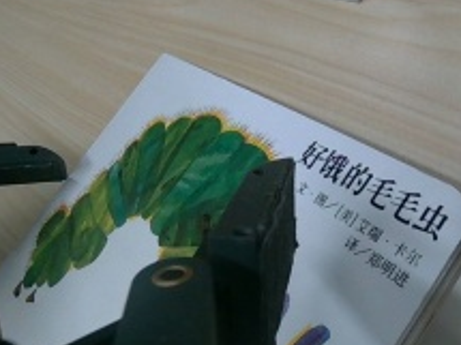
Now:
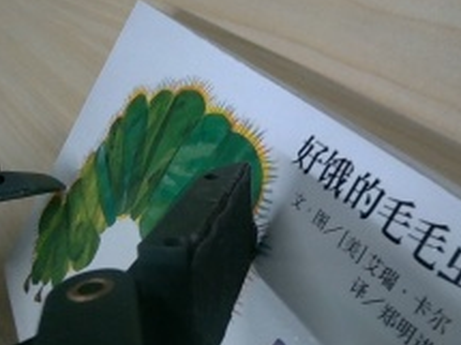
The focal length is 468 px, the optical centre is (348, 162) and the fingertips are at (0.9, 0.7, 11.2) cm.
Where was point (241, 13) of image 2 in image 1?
[252, 35]
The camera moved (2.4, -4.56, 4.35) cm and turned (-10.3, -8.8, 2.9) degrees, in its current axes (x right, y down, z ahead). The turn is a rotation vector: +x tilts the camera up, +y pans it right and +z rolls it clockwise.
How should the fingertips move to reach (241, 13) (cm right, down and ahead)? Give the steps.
Match in image 1: (252, 35)
Lens distortion: small
With the camera's turn undone = (252, 35) rotated by (10.3, 8.8, -2.9) degrees = (313, -54)
Parallax in x = 313 - 241 = 72 px
Pixels from centre = 313 - 348 = -35 px
Depth = (focal length * move right - pixels from centre * move ahead) / parallax = (468 * 2.4 - (-35) * 4.35) / 72 = (1123.2 - (-152.25)) / 72 = 1275.45 / 72 = 17.7 cm
Right of the camera = (x - centre x) * depth / focal length = (241 - 348) * 17.7 / 468 = -4.0 cm
Down from the camera = (y - centre y) * depth / focal length = (13 - 162) * 17.7 / 468 = -5.6 cm
Offset = (right, down, depth) - fingertips = (-4.0, -5.6, 17.7) - (0.9, 0.7, 11.2) = (-4.9, -6.3, 6.5) cm
If I closed now, would that point be between the fingertips? no
